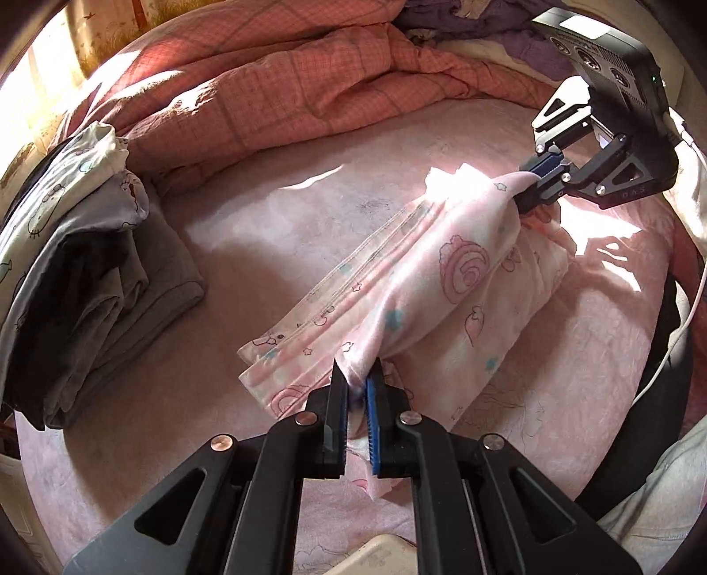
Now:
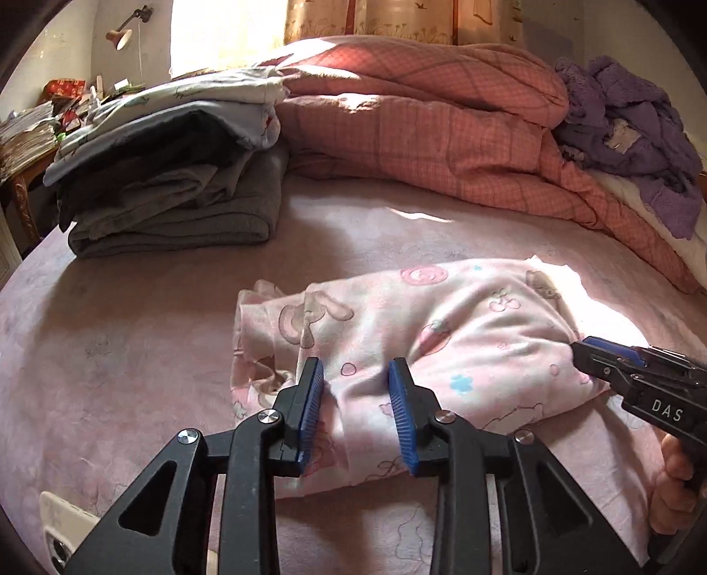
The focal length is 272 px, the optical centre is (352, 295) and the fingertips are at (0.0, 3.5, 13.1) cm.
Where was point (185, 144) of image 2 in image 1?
[79, 275]
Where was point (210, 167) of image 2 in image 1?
[113, 274]
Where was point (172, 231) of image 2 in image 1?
[124, 345]
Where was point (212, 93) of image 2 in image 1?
[63, 205]
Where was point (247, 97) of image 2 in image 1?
[97, 181]
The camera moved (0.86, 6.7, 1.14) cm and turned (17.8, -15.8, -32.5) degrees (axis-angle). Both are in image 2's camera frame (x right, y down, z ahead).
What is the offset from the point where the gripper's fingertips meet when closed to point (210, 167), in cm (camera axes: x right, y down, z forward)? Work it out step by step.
In image 1: (113, 274)
Lens distortion: too large to triangulate
Depth: about 21.2 cm
Right of the camera: about -13.5 cm
Down from the camera: about -12.2 cm
Offset = (right, down, depth) - fingertips = (-13.5, -12.2, 21.2) - (0.0, 3.5, 13.1) = (-13.5, -15.7, 8.1) cm
Between the fingers? no
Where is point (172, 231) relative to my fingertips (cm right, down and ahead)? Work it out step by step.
In image 1: (124, 345)
Lens distortion: too large to triangulate
Depth: about 22.8 cm
Right of the camera: about -18.3 cm
Down from the camera: about -6.6 cm
Offset = (right, down, depth) - fingertips = (-18.3, -6.6, 22.8) - (0.0, 3.5, 13.1) = (-18.3, -10.1, 9.7) cm
Between the fingers? no
